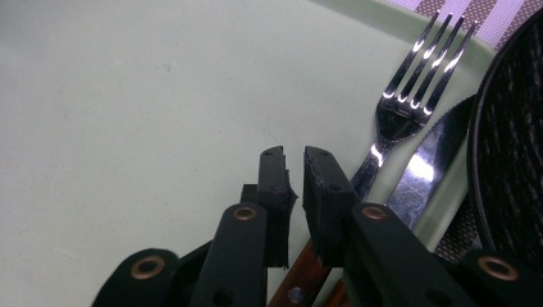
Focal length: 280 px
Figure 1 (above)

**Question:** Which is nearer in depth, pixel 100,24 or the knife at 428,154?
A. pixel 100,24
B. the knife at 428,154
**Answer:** B

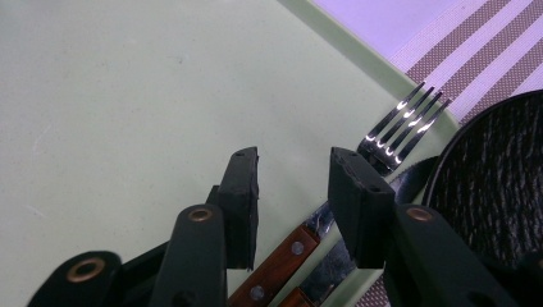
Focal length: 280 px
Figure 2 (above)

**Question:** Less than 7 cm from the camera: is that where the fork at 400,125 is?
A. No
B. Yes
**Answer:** A

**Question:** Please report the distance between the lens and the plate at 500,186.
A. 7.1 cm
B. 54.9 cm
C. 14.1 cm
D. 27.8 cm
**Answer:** C

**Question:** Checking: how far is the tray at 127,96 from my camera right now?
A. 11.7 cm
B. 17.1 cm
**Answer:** B

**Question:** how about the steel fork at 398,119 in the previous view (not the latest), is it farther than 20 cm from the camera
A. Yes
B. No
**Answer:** B

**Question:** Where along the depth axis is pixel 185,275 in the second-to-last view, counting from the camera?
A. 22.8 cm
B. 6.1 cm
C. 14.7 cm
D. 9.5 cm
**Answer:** B

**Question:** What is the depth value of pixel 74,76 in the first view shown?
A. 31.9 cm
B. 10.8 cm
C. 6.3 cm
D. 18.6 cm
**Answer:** D

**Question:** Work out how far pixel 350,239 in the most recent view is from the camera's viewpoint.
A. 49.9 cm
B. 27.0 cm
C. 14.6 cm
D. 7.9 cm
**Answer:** D

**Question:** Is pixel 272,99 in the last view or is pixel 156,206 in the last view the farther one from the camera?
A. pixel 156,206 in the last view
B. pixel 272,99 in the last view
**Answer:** B

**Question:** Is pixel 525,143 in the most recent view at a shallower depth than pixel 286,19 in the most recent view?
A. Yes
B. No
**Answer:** A

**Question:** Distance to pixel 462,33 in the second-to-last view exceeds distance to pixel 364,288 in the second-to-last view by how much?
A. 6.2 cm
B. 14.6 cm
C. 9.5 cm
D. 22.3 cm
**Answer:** A

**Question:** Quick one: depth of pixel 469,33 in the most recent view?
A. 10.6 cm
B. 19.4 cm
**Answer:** B

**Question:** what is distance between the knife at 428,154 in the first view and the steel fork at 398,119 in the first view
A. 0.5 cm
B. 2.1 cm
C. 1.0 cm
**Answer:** B

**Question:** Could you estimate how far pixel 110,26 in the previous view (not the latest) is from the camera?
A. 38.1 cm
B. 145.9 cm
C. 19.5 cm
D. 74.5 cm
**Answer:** C

